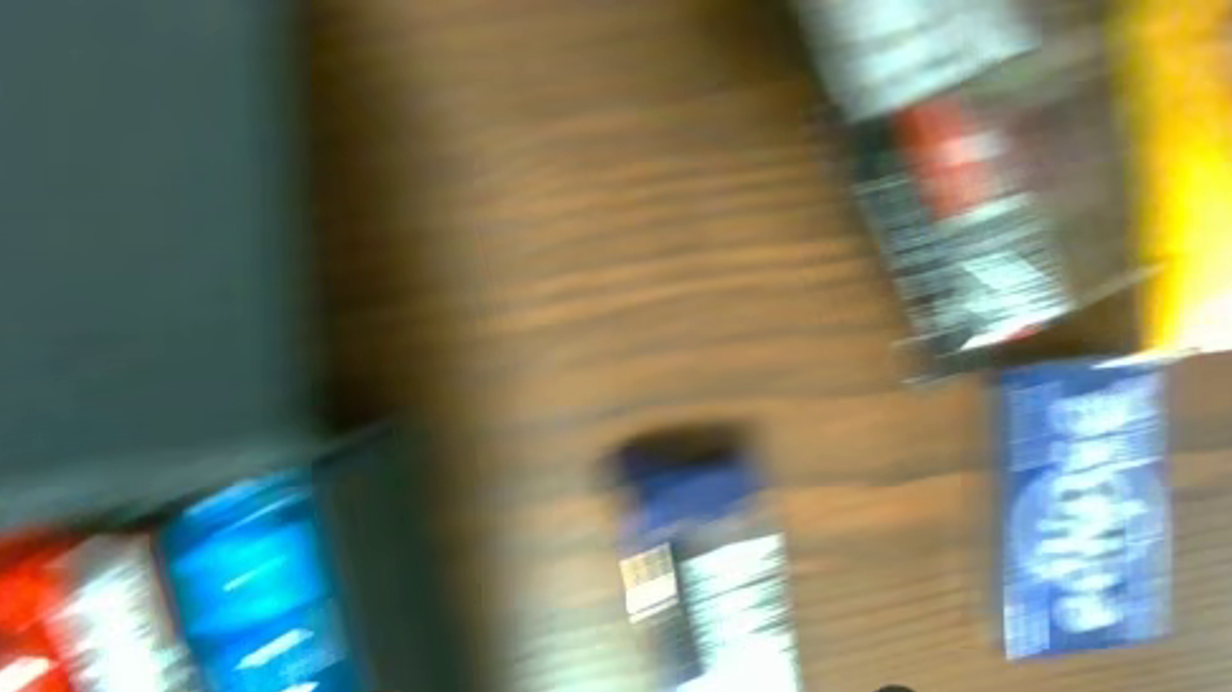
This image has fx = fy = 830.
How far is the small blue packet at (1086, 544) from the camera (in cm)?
21.8
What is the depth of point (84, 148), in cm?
15.6
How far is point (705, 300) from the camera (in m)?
0.216
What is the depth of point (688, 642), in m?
0.208
